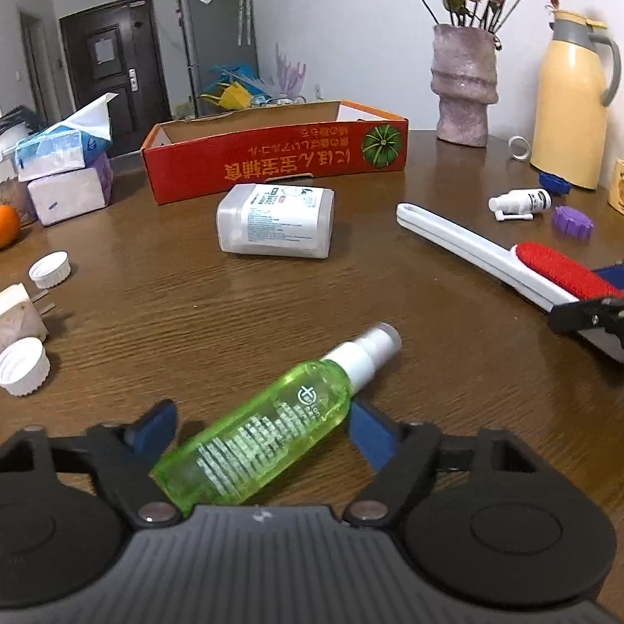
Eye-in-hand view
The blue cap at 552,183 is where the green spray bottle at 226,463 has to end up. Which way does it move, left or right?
right
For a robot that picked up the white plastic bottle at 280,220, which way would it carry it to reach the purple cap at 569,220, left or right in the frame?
right
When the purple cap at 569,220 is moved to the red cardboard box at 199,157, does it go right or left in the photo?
left
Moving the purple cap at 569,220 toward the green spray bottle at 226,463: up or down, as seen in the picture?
down
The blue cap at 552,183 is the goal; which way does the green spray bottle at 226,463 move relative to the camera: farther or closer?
farther
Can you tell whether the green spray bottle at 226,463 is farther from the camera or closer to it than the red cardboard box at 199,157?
closer
